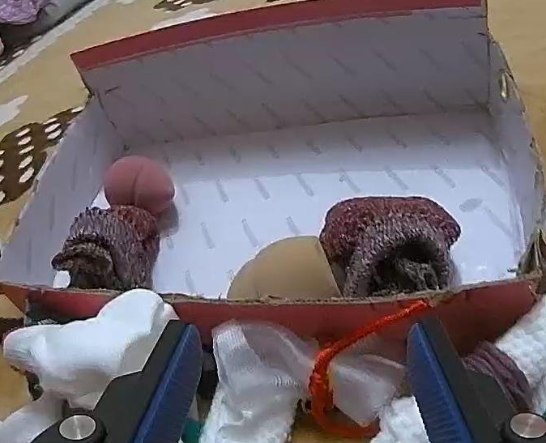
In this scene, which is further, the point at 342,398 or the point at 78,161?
the point at 78,161

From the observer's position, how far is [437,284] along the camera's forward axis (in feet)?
0.583

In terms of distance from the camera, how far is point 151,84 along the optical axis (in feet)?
1.074

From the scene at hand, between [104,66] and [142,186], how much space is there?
101mm

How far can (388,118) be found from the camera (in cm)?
30.9

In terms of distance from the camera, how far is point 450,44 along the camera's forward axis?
256 mm

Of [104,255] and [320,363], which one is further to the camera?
[104,255]

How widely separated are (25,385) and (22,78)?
0.728 m

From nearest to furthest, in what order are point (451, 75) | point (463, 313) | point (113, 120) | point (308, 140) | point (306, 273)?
point (463, 313)
point (306, 273)
point (451, 75)
point (308, 140)
point (113, 120)

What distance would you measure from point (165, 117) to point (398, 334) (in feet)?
0.780

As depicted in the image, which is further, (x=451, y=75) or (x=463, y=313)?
(x=451, y=75)

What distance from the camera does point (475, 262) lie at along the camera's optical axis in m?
0.221

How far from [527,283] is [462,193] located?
101 mm

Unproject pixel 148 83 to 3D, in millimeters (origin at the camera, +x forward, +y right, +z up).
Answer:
(326, -86, 94)

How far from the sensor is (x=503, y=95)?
0.240 meters

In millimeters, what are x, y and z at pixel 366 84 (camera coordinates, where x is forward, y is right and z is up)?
(296, 57, 85)

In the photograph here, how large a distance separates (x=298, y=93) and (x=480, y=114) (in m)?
0.117

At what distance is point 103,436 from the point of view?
0.078 m

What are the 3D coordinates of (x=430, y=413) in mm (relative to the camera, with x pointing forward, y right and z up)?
(93, 31, -39)

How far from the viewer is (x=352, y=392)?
0.181 metres

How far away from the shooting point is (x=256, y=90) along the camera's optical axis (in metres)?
0.318

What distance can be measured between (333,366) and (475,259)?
8.9 centimetres

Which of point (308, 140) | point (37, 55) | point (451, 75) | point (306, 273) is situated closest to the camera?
point (306, 273)
